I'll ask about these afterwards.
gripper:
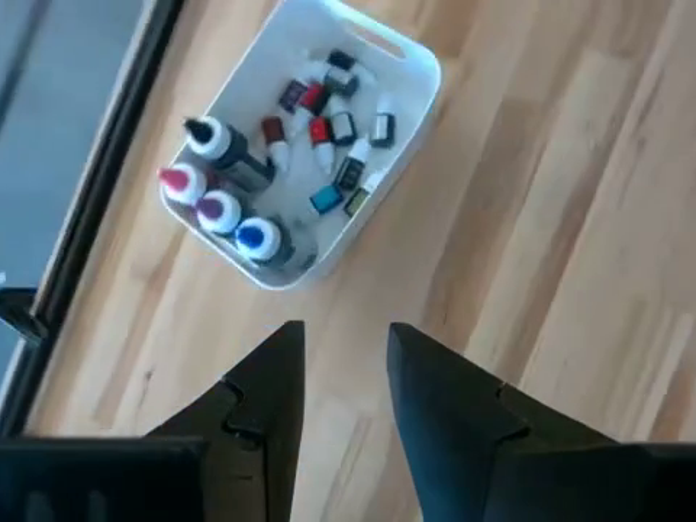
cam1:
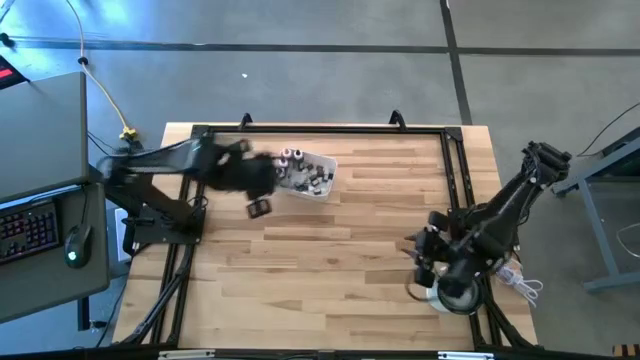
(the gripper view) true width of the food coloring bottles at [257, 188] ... 32 mm
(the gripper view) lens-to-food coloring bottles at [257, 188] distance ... 412 mm
